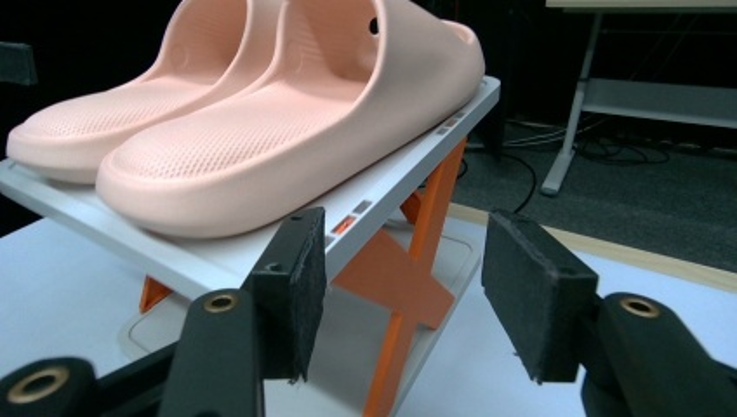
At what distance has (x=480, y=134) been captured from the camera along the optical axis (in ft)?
5.910

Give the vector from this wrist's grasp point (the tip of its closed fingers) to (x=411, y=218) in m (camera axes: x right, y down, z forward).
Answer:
(0.038, 0.004, 0.297)

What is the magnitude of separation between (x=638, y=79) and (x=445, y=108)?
6.316 feet

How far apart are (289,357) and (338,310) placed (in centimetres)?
26.0

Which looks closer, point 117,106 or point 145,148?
point 145,148

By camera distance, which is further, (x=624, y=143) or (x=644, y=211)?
(x=624, y=143)

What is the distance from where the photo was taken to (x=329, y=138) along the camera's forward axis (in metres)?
0.161

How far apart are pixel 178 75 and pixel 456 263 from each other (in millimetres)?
280

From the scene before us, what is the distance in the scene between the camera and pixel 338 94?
223mm

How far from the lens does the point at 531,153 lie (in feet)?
6.270

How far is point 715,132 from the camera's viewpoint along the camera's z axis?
67.83 inches

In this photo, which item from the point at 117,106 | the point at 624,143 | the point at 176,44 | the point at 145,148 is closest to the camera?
the point at 145,148

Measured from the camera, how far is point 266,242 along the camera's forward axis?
0.479ft

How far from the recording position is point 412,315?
23.1cm

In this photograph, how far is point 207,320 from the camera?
6.1 cm

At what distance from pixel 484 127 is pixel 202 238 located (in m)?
1.754

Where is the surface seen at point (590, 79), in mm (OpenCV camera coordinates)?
(957, -559, 1618)

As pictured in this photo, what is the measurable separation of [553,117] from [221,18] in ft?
6.893

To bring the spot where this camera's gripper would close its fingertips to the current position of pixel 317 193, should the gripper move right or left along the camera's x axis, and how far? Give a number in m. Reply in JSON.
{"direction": "left", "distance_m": 0.031}

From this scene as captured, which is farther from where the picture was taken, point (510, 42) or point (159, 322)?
point (510, 42)

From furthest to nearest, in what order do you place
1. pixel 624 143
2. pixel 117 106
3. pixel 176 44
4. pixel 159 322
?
1. pixel 624 143
2. pixel 159 322
3. pixel 176 44
4. pixel 117 106

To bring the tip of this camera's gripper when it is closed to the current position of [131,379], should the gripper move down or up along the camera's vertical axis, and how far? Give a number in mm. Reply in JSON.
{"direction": "down", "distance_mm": 20}

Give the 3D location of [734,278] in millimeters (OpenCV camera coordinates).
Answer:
(341, 66, 350)

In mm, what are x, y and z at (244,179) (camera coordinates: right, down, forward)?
(-46, -11, 140)

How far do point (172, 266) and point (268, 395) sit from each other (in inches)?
6.81

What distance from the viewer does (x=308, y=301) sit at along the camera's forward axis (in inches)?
3.12

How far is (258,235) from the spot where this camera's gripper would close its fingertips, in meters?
0.065
